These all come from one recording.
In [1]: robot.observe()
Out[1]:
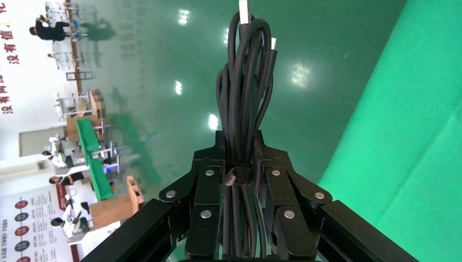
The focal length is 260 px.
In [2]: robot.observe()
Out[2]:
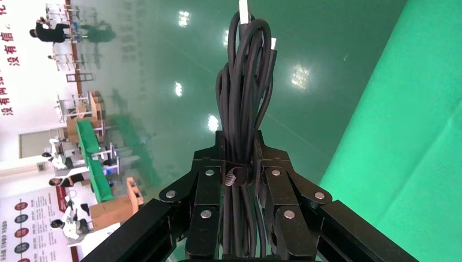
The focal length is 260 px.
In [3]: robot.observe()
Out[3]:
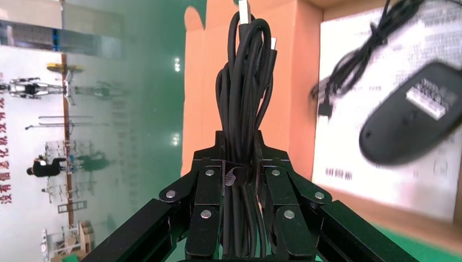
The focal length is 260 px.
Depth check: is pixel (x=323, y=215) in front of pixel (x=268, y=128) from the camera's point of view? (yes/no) Yes.
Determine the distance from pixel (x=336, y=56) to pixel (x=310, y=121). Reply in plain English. Going straight from pixel (x=336, y=56) to pixel (x=310, y=121) covers 3.2 in.
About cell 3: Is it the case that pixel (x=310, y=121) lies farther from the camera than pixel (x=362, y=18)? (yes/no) Yes.
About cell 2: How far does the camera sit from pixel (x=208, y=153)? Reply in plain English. From the lens, pixel (x=208, y=153) is about 5.7 in away.
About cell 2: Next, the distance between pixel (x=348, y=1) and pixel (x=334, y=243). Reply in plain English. The 3D distance between pixel (x=348, y=1) and pixel (x=334, y=243) comes to 16.3 in.
